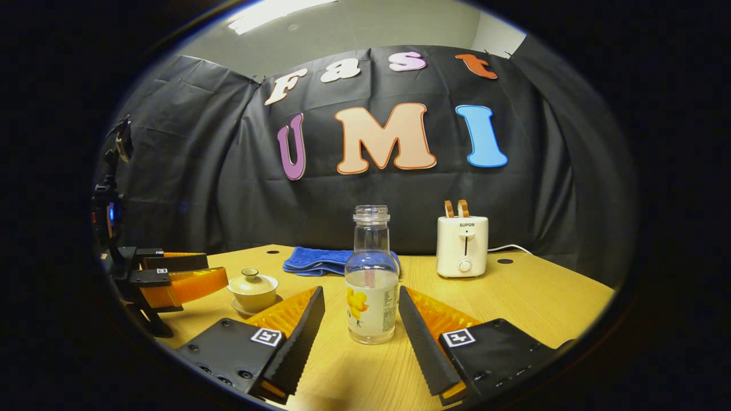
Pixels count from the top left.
Out of the spot at pixel (229, 225) and the spot at pixel (464, 275), the one further from the camera is the spot at pixel (229, 225).
Out of the spot at pixel (213, 212) and the spot at pixel (403, 119), the one further from the camera is the spot at pixel (213, 212).
Out of the spot at pixel (468, 139) and the spot at pixel (512, 268), the one further from the camera is the spot at pixel (468, 139).
distance from the spot at pixel (292, 275) to the spot at pixel (468, 139) is roughly 0.73 m
